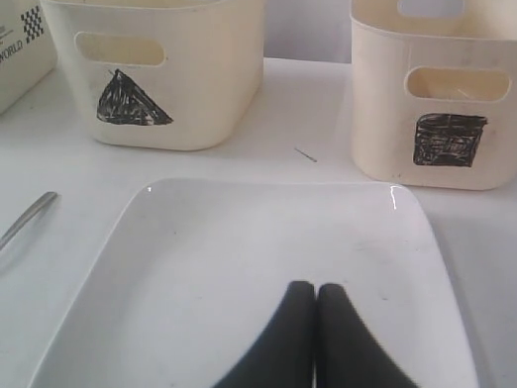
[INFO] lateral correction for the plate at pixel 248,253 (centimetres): left 5.1
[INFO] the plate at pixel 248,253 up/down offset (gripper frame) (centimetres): down 11.9
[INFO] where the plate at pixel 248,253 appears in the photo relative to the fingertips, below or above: above
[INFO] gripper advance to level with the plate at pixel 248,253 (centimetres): 24.8
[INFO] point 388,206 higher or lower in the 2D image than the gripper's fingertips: higher
